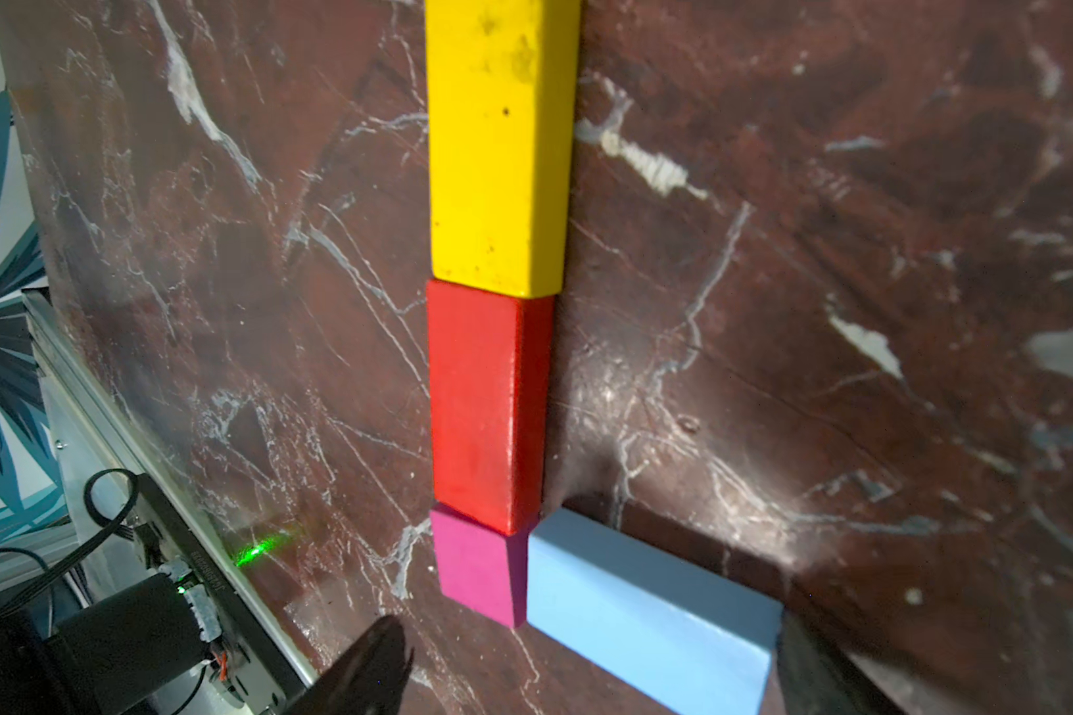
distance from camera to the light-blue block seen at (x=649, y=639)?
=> ~0.102 m
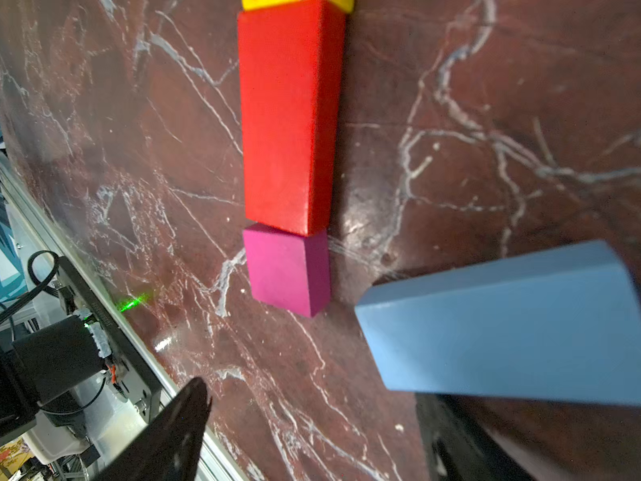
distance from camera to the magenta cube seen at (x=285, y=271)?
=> ~0.099 m
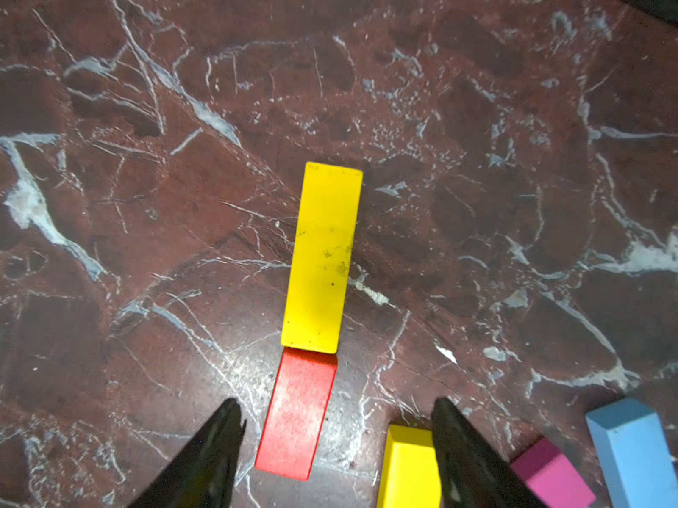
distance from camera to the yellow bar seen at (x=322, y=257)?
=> ~0.147 m
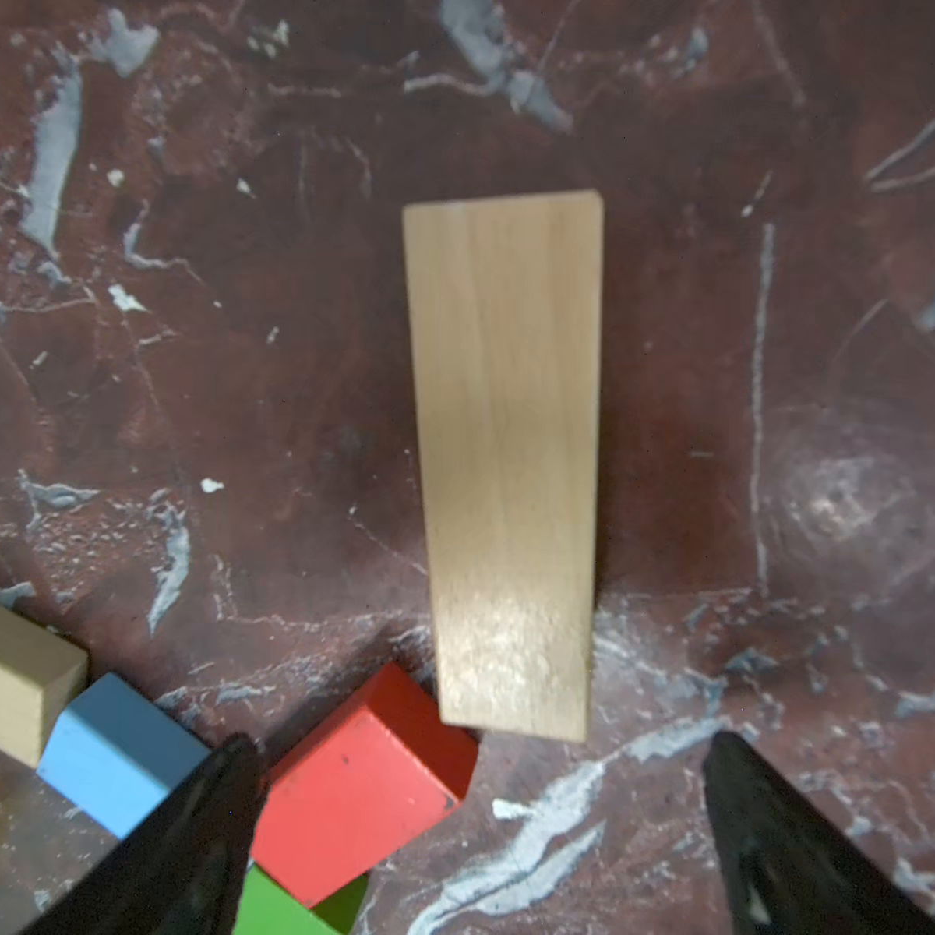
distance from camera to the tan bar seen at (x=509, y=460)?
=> ~0.087 m
